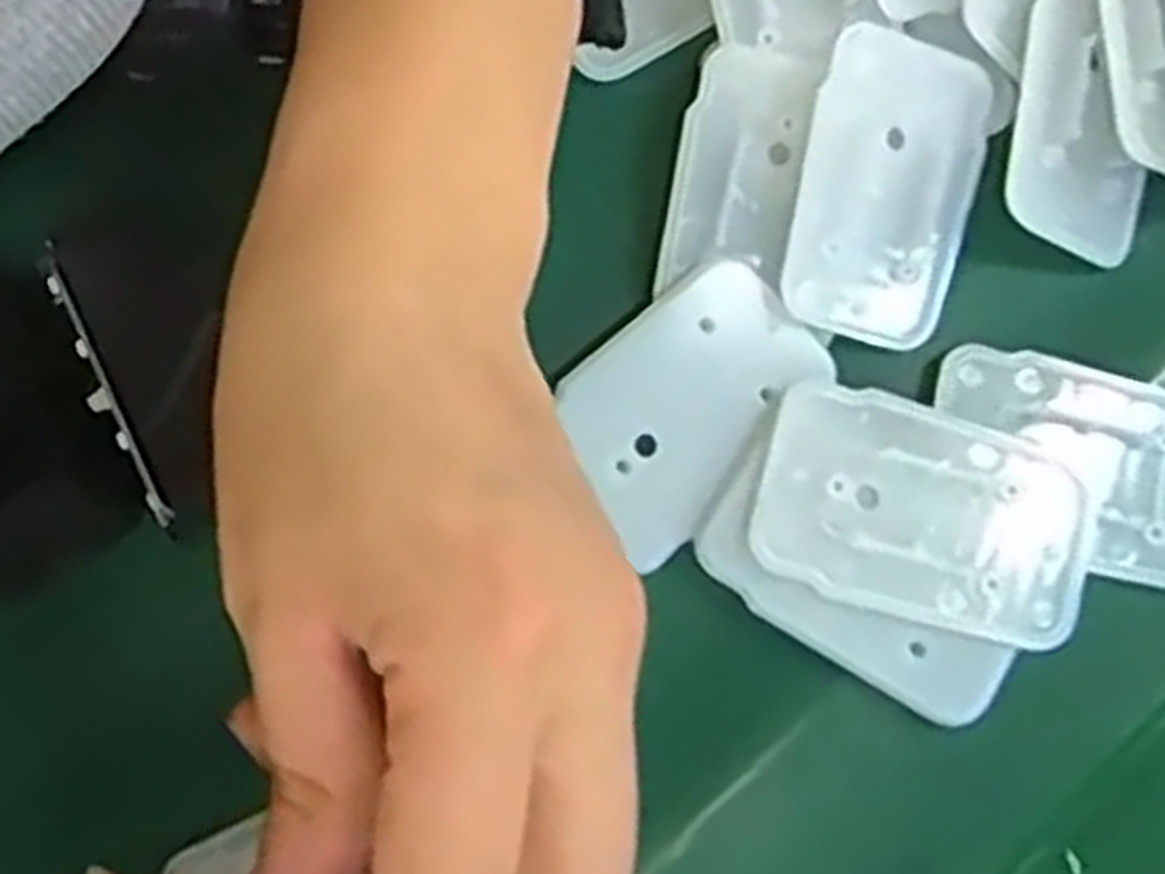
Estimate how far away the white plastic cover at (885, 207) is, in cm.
29.9
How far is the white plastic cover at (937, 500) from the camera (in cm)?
28.1
